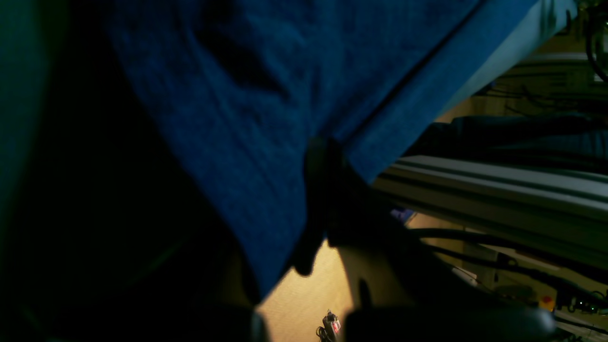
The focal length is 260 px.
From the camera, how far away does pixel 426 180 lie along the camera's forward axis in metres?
0.30

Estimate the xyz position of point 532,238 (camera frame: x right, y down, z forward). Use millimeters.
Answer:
(217, 63, 248)

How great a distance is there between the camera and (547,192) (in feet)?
0.75

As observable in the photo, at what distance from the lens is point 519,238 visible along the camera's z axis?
256mm

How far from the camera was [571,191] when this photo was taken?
0.22m

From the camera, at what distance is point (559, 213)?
0.22 metres

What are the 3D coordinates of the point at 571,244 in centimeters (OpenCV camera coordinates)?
(23.7, 6.4, 22.9)

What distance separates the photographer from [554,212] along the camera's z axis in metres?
0.23

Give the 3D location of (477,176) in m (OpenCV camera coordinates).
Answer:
(0.180, 0.003, 0.275)

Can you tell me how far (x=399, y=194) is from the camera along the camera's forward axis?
331 millimetres

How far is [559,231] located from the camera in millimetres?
230

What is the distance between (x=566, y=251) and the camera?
0.23m
